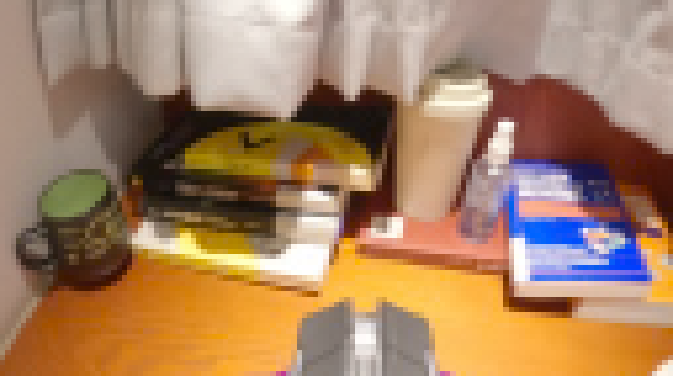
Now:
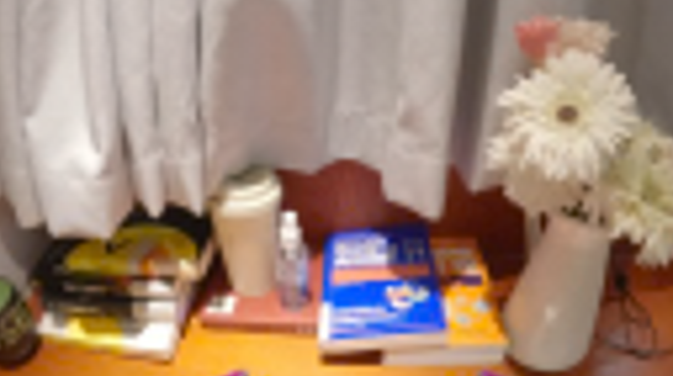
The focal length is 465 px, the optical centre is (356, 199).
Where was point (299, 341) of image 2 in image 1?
[479, 279]
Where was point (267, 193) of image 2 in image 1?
[480, 94]
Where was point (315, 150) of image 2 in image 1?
[527, 58]
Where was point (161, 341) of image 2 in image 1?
[310, 266]
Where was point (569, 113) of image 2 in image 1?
out of view
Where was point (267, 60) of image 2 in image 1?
out of view
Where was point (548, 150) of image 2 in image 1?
out of view
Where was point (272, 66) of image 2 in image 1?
out of view
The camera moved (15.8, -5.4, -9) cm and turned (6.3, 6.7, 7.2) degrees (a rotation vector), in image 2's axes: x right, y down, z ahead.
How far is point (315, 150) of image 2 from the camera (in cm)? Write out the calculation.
Match in image 1: (527, 58)
Lens distortion: too large to triangulate
Estimated depth ≈ 57.0 cm
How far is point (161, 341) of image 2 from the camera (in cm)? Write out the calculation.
Match in image 1: (310, 266)
Lens distortion: too large to triangulate
Estimated depth ≈ 51.7 cm
